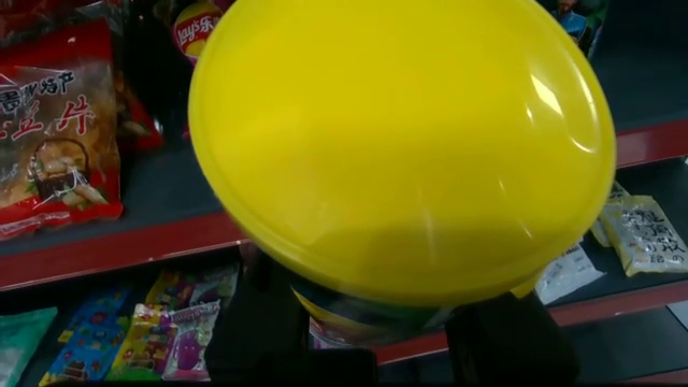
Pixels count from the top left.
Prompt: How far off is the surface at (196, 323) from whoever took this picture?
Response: 71.2 cm, roughly.

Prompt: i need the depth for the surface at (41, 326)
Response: Maybe 77.6 cm.

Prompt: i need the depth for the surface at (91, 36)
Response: Approximately 45.1 cm.

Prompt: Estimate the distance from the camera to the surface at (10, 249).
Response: It's about 39.0 cm away.

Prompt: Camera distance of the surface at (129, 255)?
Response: Somewhere near 38.4 cm.

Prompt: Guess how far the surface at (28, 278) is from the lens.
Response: 39.0 cm, roughly.

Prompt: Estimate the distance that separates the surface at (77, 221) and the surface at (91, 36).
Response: Just about 24.7 cm.

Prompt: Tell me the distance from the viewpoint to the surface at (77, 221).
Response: About 40.0 cm.

